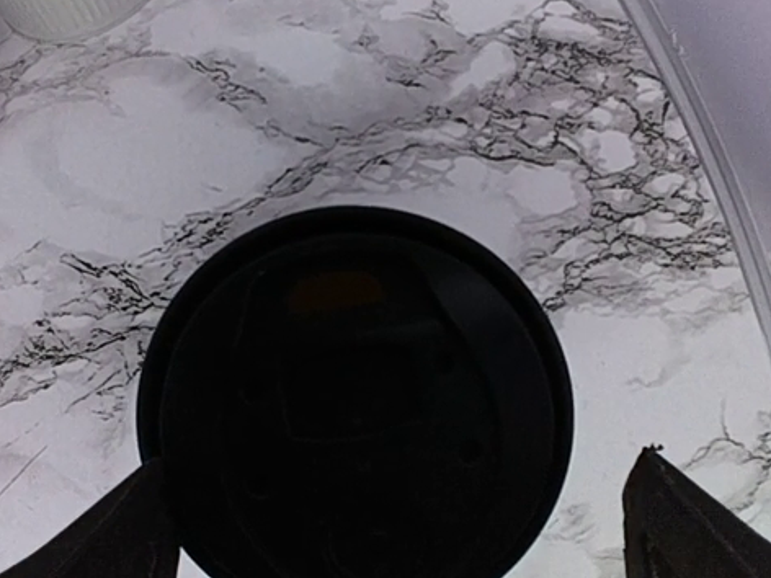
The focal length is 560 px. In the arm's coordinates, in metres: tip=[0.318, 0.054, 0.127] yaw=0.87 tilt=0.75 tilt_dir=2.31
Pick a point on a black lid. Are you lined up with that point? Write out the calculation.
Black lid: pixel (356, 397)
Going straight down, the gripper lands at: (402, 497)
Error right in the image: about -0.008 m
Error up in the image: about 0.019 m
Image right, in the arm's axes = (cos(yaw), sin(yaw)) = (cos(0.87), sin(0.87)) = (0.645, 0.764)
Image up, in the arm's axes = (-sin(yaw), cos(yaw)) = (-0.764, 0.645)
Move = error right * image right + error up * image up = -0.008 * (0.645, 0.764) + 0.019 * (-0.764, 0.645) = (-0.020, 0.006) m
New position = tip + move = (0.318, 0.054) + (-0.020, 0.006) = (0.298, 0.060) m
Length of the move = sqrt((-0.020)^2 + 0.006^2) = 0.021 m
Lined up (within 0.02 m)? 0.021 >= 0.02, so no
